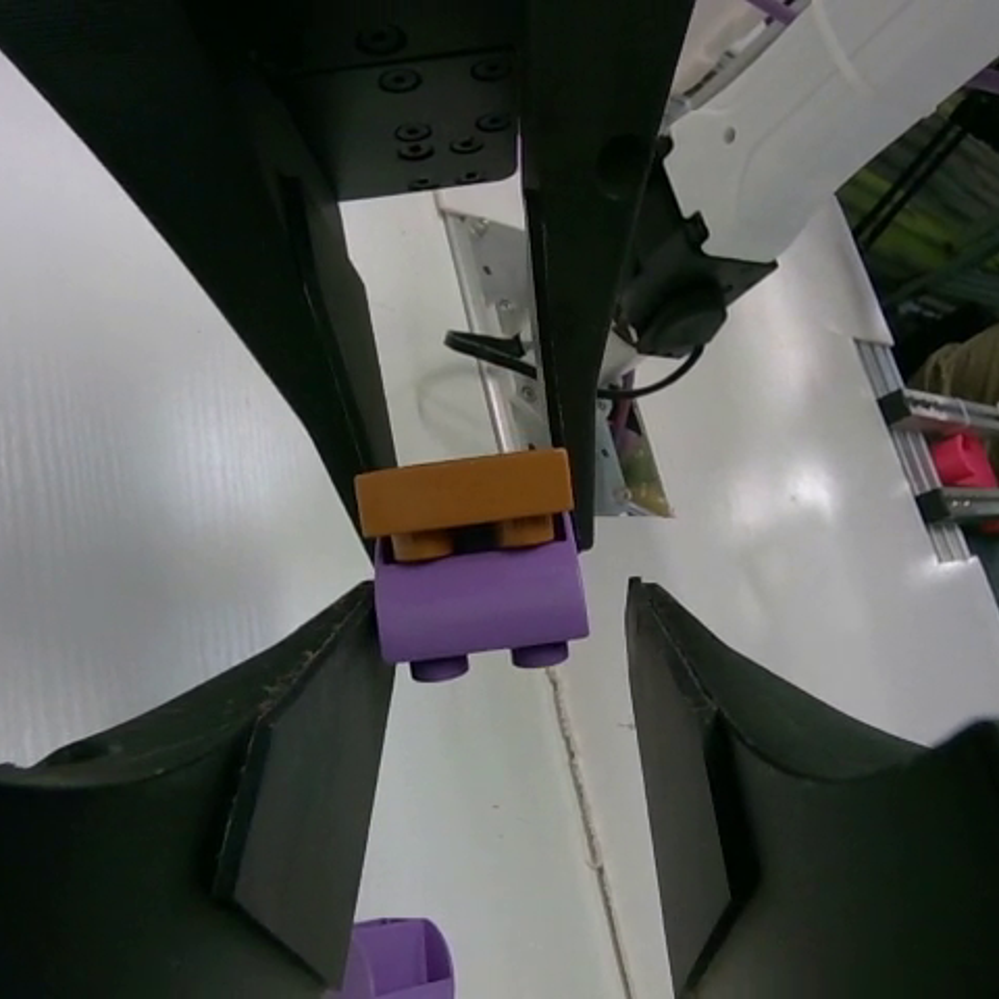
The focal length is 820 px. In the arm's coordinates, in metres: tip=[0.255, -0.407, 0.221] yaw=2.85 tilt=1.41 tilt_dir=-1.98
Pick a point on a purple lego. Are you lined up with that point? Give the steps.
Purple lego: at (450, 608)
Spot straight below the gripper: (193, 779)
Offset right in the image ≈ -0.020 m (as if seen from straight overhead; perspective puts the point's pixel right of the landing spot)
Offset up in the image ≈ -0.011 m (as if seen from straight overhead; perspective puts the point's pixel above the landing spot)
Image right, in the arm's axes = (cos(yaw), sin(yaw)) = (cos(2.85), sin(2.85)) = (-0.958, 0.287)
Image up, in the arm's axes = (-sin(yaw), cos(yaw)) = (-0.287, -0.958)
Move = offset right × image right + offset up × image up = -0.020 × (-0.958, 0.287) + (-0.011) × (-0.287, -0.958) = (0.022, 0.005) m
Target = tip + move = (0.255, -0.407) + (0.022, 0.005) = (0.277, -0.402) m
Length of the move = √(0.022² + 0.005²) = 0.023 m
Lined up (within 0.02 m)? 0.023 ≥ 0.02, so no
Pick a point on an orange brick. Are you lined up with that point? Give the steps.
Orange brick: at (521, 483)
Spot straight below the gripper: (193, 779)
Offset right in the image ≈ -0.016 m (as if seen from straight overhead; perspective puts the point's pixel right of the landing spot)
Offset up in the image ≈ 0.006 m
Image right, in the arm's axes = (cos(yaw), sin(yaw)) = (cos(2.85), sin(2.85)) = (-0.958, 0.287)
Image up, in the arm's axes = (-sin(yaw), cos(yaw)) = (-0.287, -0.958)
Move = offset right × image right + offset up × image up = -0.016 × (-0.958, 0.287) + 0.006 × (-0.287, -0.958) = (0.014, -0.010) m
Target = tip + move = (0.255, -0.407) + (0.014, -0.010) = (0.269, -0.417) m
Length of the move = √(0.014² + (-0.010)²) = 0.017 m
Lined up (within 0.02 m)? 0.017 < 0.02, so yes
